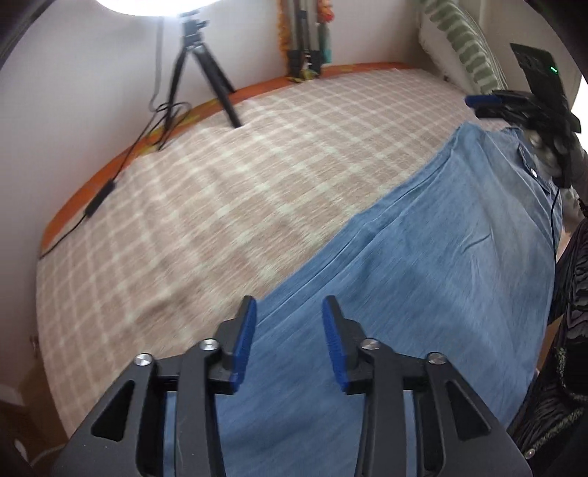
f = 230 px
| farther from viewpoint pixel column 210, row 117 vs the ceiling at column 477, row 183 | not in this picture |
